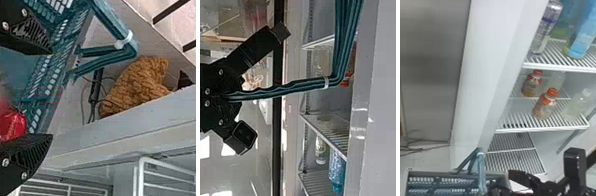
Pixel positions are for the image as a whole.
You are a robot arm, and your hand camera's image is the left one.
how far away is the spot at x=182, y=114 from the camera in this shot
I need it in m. 0.205 m
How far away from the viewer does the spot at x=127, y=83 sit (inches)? 44.1 in
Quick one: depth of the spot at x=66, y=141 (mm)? 375 mm
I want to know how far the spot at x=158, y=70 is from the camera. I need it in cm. 110.0 cm
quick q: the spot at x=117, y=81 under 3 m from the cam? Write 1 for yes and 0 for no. 1
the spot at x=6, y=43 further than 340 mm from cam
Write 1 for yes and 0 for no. 0
